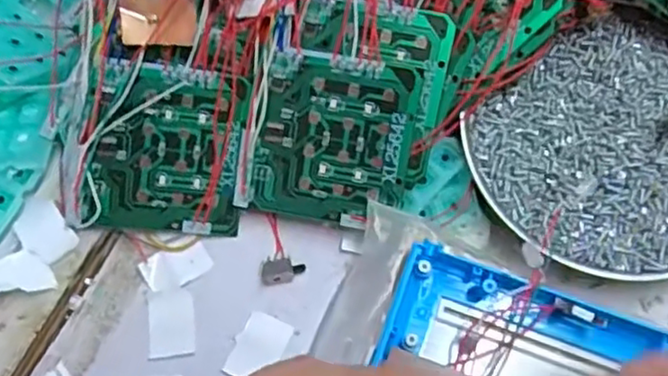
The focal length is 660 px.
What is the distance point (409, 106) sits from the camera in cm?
27.8

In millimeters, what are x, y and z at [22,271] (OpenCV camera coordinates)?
(-132, 35, 279)

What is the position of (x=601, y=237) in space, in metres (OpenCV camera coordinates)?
(0.114, 0.021, 0.279)

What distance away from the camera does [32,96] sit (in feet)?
0.980

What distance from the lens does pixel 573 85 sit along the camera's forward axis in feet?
1.005

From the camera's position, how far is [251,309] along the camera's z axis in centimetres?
29.1

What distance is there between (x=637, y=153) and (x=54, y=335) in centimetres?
26.8

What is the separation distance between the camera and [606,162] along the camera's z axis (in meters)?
0.290

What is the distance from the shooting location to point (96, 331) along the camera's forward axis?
28.9 cm

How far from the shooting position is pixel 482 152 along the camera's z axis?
0.296m

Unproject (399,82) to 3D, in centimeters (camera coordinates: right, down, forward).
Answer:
(2.8, -4.5, 27.8)

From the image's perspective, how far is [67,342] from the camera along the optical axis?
28.8 centimetres

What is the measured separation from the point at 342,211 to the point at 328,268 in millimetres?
27

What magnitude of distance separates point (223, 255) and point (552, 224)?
0.480ft

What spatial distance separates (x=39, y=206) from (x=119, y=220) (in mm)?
38

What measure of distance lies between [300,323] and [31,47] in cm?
17.7

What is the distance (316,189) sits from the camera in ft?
0.948

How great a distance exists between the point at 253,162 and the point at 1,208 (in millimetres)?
113
